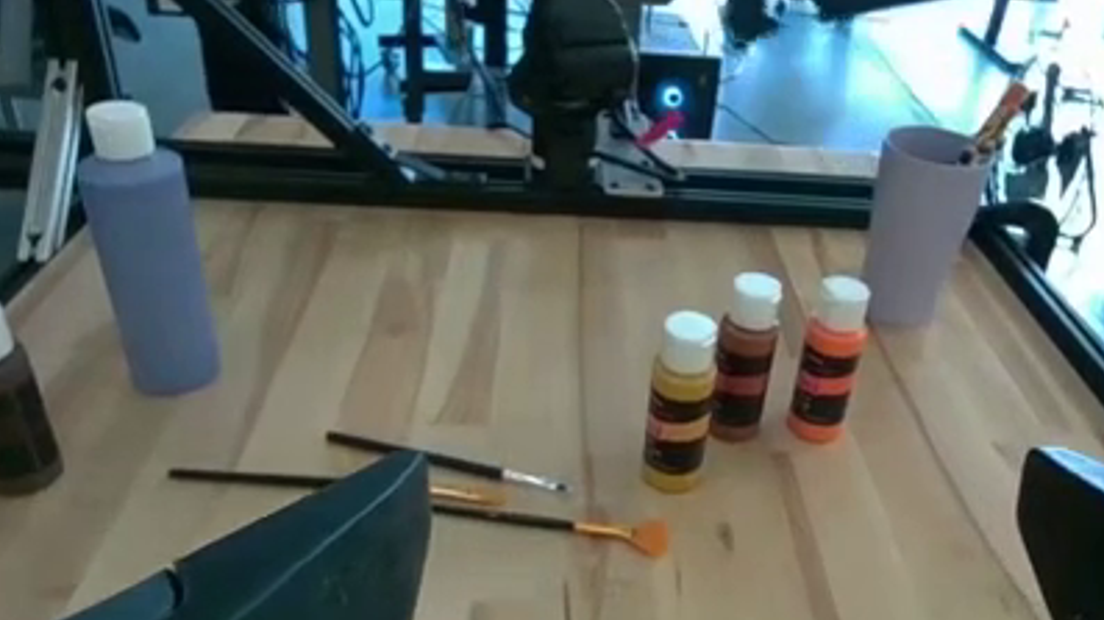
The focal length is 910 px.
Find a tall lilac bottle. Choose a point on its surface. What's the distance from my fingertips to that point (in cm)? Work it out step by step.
Where the fingertips would meet: pixel (750, 495), depth ≈ 10.9 cm
Tall lilac bottle: pixel (154, 257), depth ≈ 47.4 cm
Ahead = object depth - fingertip depth = 47.4 - 10.9 = 36.5 cm
Right of the fingertips ≈ -27.9 cm
Down from the fingertips ≈ -6.3 cm
Total distance = √(ahead² + right² + down²) = √(36.5² + (-27.9)² + (-6.3)²) = 46.4 cm
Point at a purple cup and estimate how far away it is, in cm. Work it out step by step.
Pixel: (919, 226)
Edges: (881, 323), (946, 128)
Size in pixels = √((946 - 881)² + (323 - 128)²) = 206 px
Actual size ≈ 14.6 cm
Depth = focal length · actual size / size in pixels = 910 · 14.6 / 206 = 64.5 cm
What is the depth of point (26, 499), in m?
0.45
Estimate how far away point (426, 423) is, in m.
0.53
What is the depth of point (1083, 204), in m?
2.79
